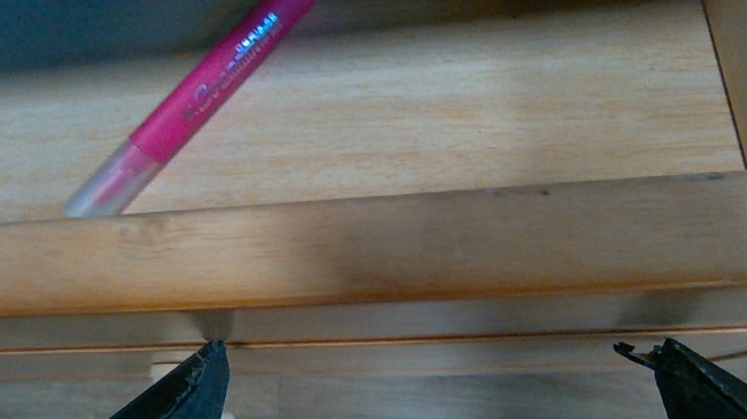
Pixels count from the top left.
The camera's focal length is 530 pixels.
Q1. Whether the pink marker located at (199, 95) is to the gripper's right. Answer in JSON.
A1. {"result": false}

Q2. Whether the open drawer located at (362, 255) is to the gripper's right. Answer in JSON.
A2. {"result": false}

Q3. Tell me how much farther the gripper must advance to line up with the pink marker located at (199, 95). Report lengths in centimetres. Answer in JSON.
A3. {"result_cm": 11.9}

